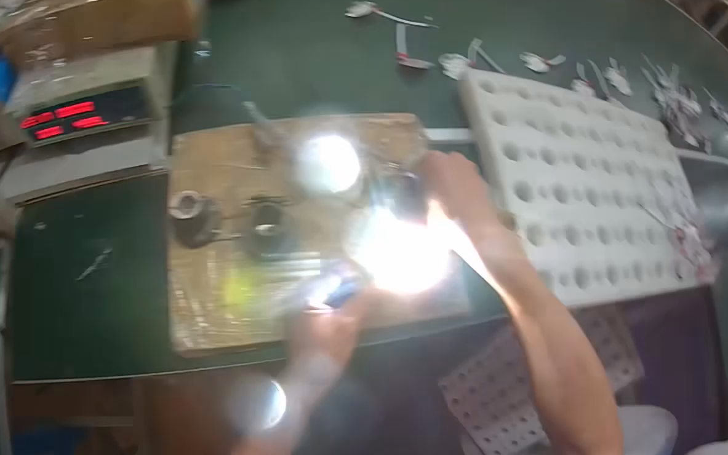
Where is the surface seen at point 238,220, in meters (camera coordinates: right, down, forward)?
(-0.139, -0.010, 0.406)

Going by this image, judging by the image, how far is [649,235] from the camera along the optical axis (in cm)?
52.2

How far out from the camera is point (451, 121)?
601 mm

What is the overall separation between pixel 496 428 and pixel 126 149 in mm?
1204

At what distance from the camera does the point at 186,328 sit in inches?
14.13

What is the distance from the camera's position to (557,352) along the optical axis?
0.955ft

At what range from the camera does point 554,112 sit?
56.1 cm

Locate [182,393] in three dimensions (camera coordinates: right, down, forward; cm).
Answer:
(-45.6, 41.7, 81.3)

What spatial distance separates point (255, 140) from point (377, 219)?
17.5 centimetres

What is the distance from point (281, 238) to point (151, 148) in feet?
0.713

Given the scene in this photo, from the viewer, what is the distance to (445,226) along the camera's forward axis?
46.7cm

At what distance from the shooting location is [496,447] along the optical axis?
1.025 metres

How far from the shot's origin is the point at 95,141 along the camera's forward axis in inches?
15.59

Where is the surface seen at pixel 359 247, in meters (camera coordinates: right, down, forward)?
(-0.005, 0.023, 0.426)

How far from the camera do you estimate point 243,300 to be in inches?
14.81
